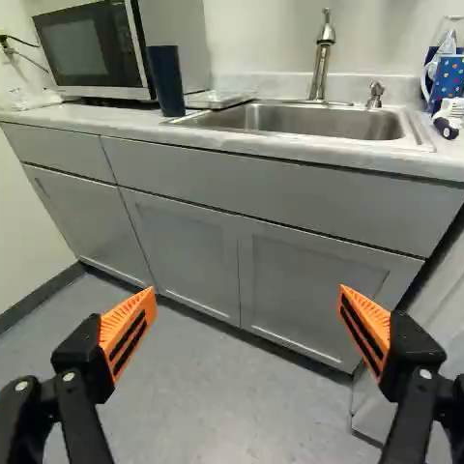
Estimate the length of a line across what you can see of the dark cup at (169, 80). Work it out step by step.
Physical size ~ 7.4 cm
Edge pixels: (153, 82), (181, 79)
Size in the image = sqrt((181 - 153)**2 + (82 - 79)**2) = 28 px
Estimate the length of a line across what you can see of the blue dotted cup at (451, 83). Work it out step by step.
Physical size ~ 8.4 cm
Edge pixels: (436, 73), (463, 92)
Size in the image = sqrt((463 - 436)**2 + (92 - 73)**2) = 33 px
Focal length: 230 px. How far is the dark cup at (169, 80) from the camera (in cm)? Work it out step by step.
Depth = focal length * physical size / size in the image = 230 * 7.4 / 28 = 60.8 cm
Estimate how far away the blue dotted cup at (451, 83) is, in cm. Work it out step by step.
Depth = focal length * physical size / size in the image = 230 * 8.4 / 33 = 58.5 cm
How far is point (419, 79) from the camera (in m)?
0.70
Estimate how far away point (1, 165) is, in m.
0.86
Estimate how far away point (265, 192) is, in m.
0.51
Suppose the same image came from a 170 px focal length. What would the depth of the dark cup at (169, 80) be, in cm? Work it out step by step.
Depth = focal length * physical size / size in the image = 170 * 7.4 / 28 = 44.9 cm
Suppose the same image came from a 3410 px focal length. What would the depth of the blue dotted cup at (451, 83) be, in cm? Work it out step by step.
Depth = focal length * physical size / size in the image = 3410 * 8.4 / 33 = 868.0 cm
